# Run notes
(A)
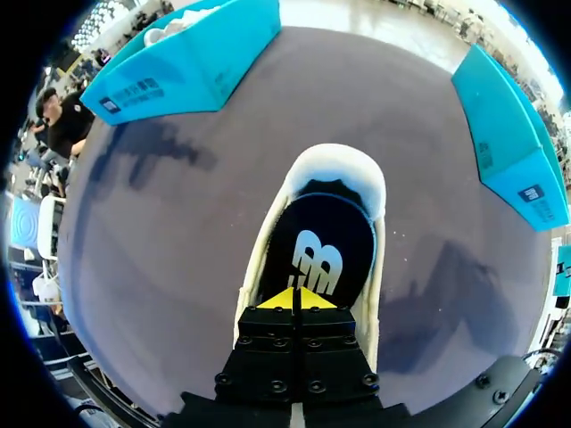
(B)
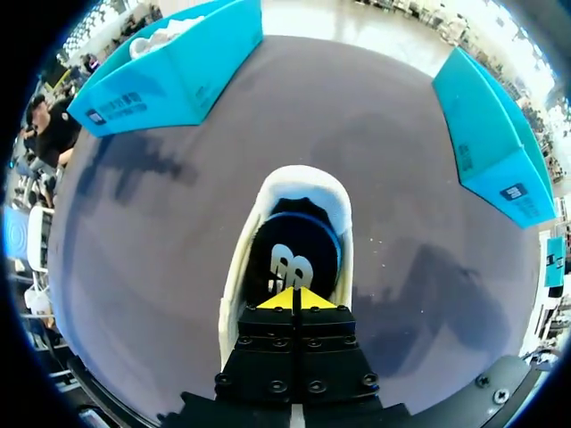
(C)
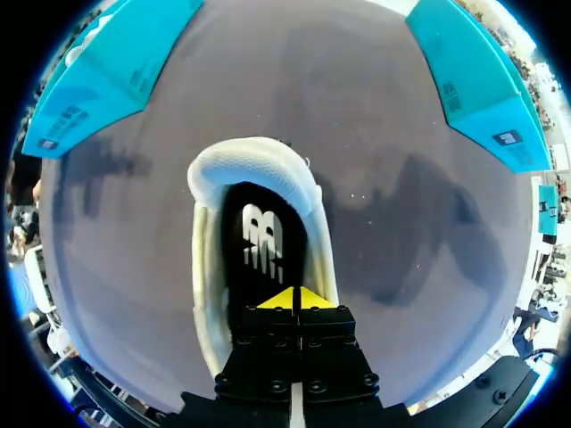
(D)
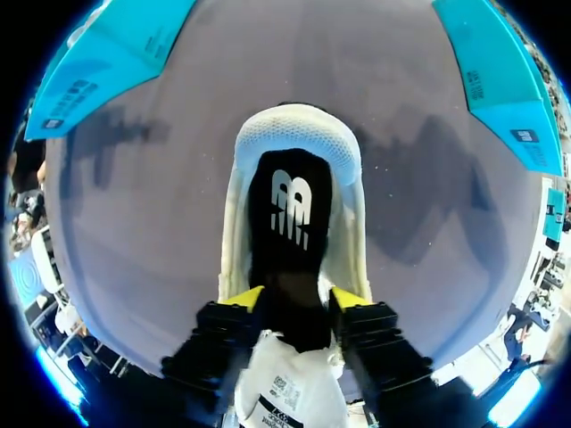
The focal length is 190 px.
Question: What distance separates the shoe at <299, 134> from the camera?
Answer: ~51 mm

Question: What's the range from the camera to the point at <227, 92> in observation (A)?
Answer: ~210 mm

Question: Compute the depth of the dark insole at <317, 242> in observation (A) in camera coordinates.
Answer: ~96 mm

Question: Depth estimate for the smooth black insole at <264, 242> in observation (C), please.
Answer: ~131 mm

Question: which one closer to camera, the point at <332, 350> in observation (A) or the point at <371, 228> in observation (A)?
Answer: the point at <332, 350> in observation (A)

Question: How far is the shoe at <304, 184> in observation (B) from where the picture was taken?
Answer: ~85 mm

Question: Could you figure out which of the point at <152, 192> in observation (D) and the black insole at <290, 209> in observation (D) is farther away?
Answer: the point at <152, 192> in observation (D)

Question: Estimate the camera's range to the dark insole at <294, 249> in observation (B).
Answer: ~103 mm

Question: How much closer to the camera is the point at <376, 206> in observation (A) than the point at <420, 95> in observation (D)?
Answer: 64 mm

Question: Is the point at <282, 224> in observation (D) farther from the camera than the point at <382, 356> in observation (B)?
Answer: no

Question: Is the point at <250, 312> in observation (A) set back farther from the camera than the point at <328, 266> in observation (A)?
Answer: no

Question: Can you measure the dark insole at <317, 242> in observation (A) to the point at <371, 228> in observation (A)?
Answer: ~29 mm

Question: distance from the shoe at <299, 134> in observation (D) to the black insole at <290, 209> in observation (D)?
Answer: ~86 mm

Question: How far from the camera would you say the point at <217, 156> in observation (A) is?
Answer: ~202 mm

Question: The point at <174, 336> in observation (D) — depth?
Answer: ~214 mm

